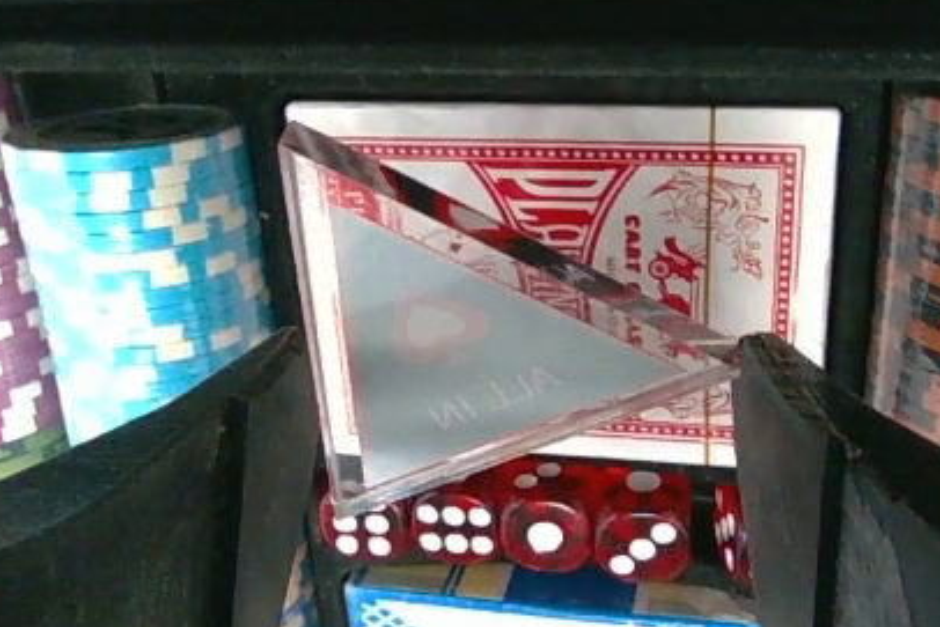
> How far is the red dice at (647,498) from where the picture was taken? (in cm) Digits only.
18.3
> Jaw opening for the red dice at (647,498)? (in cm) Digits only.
1.7
